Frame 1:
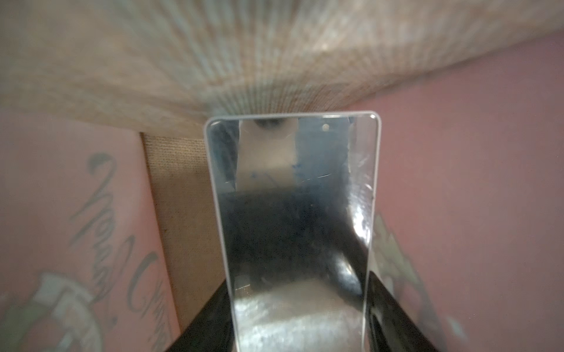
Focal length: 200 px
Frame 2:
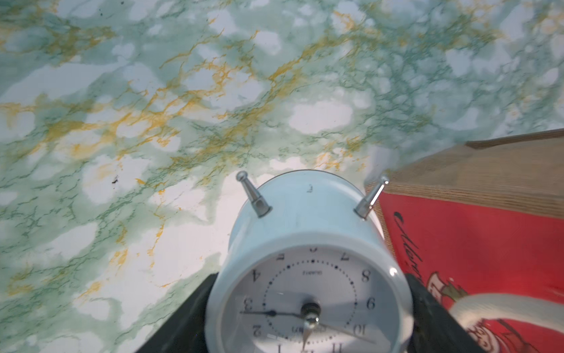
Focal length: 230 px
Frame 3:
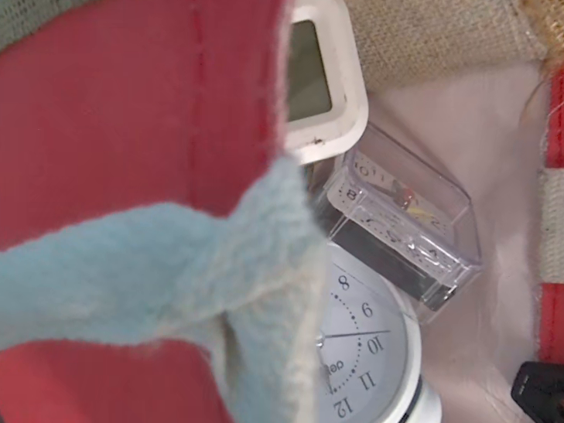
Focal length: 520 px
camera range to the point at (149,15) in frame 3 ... 79 mm
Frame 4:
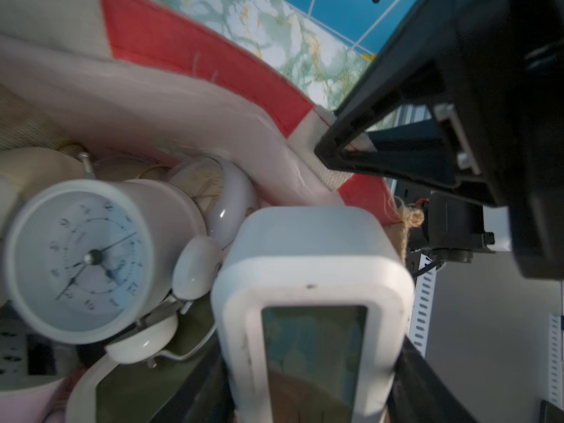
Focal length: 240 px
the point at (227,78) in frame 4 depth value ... 124 mm
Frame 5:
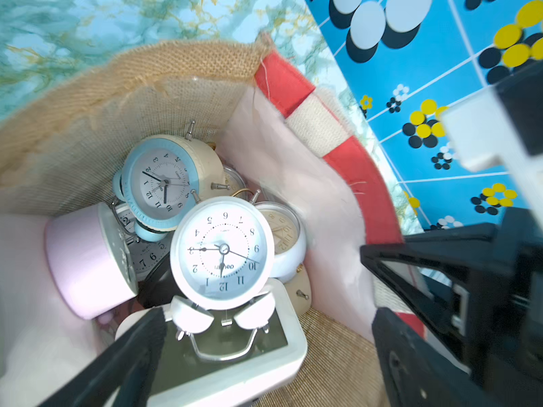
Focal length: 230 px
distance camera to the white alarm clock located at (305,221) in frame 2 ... 84 mm
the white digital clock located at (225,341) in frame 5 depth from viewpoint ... 181 mm
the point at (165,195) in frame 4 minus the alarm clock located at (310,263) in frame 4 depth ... 105 mm
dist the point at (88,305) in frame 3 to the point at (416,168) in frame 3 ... 181 mm
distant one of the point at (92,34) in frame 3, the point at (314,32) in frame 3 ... the point at (314,32) in frame 3
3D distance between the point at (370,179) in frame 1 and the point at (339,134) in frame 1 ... 22 mm
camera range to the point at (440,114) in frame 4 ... 67 mm
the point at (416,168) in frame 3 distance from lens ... 230 mm
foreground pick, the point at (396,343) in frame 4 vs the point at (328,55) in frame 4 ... the point at (396,343) in frame 4
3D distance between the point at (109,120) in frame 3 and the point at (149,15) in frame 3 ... 17 mm
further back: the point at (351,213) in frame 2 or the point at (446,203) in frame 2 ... the point at (446,203) in frame 2
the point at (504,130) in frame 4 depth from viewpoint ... 59 mm
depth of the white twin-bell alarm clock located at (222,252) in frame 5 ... 186 mm
